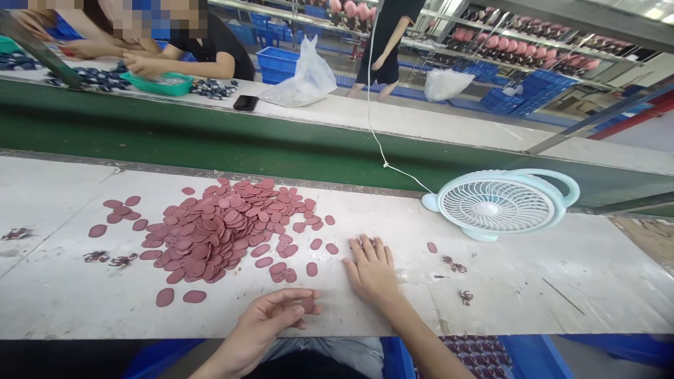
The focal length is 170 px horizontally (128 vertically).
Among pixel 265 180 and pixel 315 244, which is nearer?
pixel 315 244

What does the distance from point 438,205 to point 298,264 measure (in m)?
0.433

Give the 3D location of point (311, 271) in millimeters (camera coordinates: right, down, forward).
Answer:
(-45, 222, 355)

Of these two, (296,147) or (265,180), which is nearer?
(265,180)

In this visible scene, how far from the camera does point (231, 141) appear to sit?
0.574 meters

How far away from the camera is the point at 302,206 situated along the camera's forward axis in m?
0.442

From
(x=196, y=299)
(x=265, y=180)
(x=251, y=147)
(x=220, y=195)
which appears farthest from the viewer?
(x=251, y=147)

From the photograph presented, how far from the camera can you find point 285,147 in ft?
1.968

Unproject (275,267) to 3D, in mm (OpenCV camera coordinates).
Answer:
(-120, 209, 350)

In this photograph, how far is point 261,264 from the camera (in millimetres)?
350

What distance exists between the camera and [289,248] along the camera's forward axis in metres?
0.375

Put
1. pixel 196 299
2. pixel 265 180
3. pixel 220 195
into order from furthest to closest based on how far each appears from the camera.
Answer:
pixel 265 180, pixel 220 195, pixel 196 299

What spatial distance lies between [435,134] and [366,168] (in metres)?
0.524

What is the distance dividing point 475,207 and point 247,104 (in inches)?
50.91

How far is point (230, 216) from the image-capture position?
14.33 inches

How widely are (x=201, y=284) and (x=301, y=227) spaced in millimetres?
235

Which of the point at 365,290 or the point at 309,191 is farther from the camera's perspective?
the point at 309,191

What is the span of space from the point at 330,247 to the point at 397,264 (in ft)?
0.548

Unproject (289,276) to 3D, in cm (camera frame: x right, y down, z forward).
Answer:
(-9.0, 23.1, 34.5)

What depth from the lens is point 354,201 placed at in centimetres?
48.3

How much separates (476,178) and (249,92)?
3.330ft

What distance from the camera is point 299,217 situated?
423 millimetres

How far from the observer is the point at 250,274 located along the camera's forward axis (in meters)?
0.338
